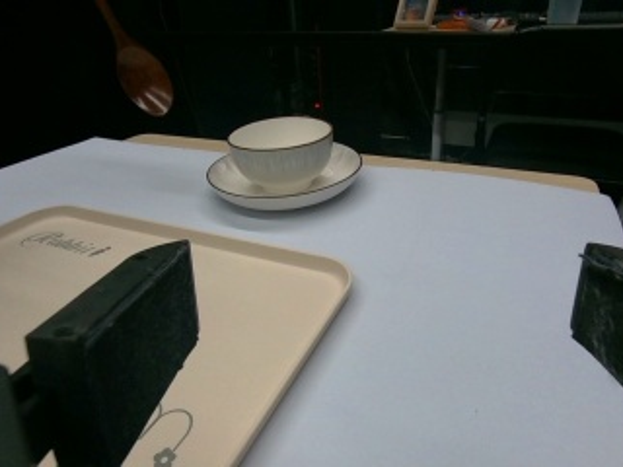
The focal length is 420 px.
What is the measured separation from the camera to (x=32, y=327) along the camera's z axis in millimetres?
330

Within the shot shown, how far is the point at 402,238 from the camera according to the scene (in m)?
0.399

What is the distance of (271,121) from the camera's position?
1.721 feet

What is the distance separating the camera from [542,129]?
131.5 cm

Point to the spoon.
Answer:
[141,74]

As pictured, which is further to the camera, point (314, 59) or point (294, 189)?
point (314, 59)

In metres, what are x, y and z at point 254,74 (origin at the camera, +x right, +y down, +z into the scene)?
(-0.241, -0.678, 1.830)

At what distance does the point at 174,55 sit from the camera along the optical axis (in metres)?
1.489

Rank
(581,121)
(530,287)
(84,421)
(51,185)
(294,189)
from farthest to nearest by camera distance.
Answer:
(581,121) > (51,185) > (294,189) > (530,287) > (84,421)

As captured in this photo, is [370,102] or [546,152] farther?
[370,102]

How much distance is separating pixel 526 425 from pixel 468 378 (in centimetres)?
4.1

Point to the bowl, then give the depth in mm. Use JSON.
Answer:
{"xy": [281, 150], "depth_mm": 428}

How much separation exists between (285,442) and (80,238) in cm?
32.8

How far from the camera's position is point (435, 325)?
29.5cm

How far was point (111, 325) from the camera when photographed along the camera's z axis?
0.064 metres

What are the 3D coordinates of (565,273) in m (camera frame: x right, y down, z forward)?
(0.209, 0.033, 0.330)

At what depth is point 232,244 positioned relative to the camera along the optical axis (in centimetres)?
39.6

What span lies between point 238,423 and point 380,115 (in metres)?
2.023

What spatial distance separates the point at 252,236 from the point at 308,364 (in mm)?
181
